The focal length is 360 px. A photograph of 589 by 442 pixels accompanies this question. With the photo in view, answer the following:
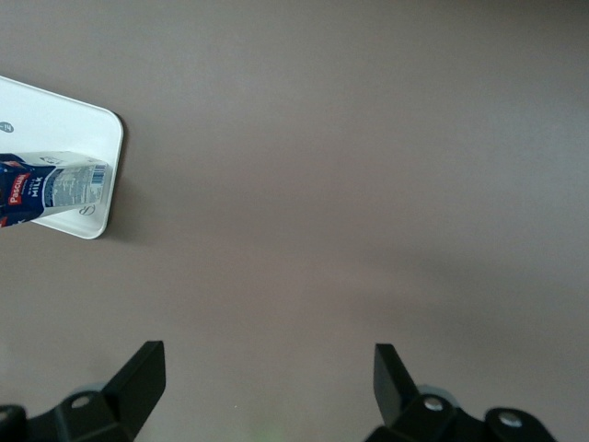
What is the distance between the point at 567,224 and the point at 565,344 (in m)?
0.199

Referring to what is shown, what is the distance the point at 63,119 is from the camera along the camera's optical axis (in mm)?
571

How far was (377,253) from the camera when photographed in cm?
56.8

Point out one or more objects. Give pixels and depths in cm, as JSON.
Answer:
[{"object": "tray", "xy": [65, 123], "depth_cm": 57.2}, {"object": "milk", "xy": [56, 189], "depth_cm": 48.6}]

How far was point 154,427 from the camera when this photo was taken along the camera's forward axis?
0.677 meters

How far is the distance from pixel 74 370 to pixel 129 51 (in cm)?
58.3

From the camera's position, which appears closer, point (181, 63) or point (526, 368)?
point (181, 63)

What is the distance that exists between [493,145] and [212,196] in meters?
0.435

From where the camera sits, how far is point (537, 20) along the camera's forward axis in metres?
0.482

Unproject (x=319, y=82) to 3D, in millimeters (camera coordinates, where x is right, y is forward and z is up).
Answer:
(34, 525, 207)

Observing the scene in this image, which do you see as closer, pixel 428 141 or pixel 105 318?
pixel 428 141

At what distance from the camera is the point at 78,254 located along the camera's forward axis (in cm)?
62.0

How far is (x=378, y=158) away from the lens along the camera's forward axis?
539mm

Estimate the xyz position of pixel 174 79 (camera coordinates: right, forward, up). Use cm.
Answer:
(-18.8, 54.5, 22.0)

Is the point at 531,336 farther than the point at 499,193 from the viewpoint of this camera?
Yes

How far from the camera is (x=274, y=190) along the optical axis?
0.564 metres

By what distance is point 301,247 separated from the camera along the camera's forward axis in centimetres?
57.8

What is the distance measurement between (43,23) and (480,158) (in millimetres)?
698
